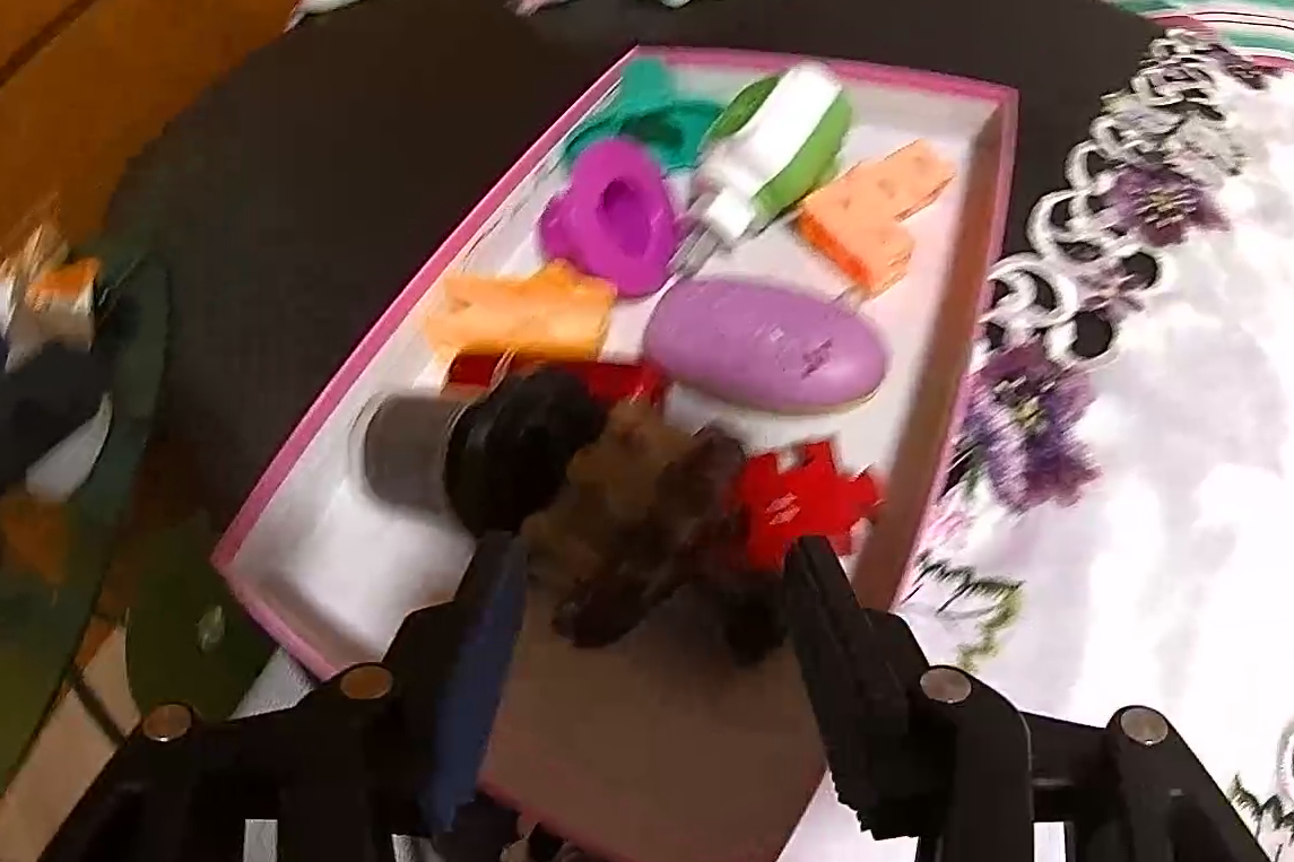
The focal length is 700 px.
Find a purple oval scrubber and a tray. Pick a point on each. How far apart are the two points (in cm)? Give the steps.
Purple oval scrubber: pixel (760, 345), depth ≈ 19.8 cm
Tray: pixel (671, 763), depth ≈ 15.5 cm
Gap in the image plane ≈ 10.9 cm
Depth gap = 19.8 - 15.5 = 4.3 cm
Distance = √(gap in the image plane² + depth gap²) = √(10.9² + 4.3²) = 11.7 cm
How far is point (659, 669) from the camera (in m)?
0.172
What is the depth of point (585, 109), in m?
0.310
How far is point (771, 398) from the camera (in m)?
0.198
